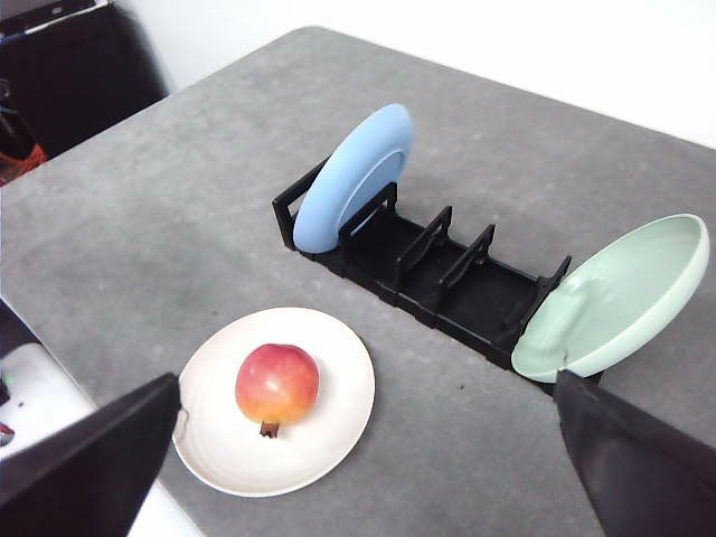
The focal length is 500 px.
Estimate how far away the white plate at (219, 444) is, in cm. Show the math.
Physical span ~ 19.5 cm
Edges: (264, 496), (286, 308)
Span in the image = sqrt((286 - 264)**2 + (496 - 308)**2) = 189 px
Depth = focal length * physical span / span in the image = 500 * 19.5 / 189 = 51.6 cm
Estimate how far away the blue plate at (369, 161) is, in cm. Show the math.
Physical span ~ 18.2 cm
Edges: (294, 241), (410, 118)
Span in the image = sqrt((410 - 294)**2 + (241 - 118)**2) = 169 px
Depth = focal length * physical span / span in the image = 500 * 18.2 / 169 = 53.8 cm
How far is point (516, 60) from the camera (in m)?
0.833
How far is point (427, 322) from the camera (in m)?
0.556
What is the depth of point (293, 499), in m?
0.454
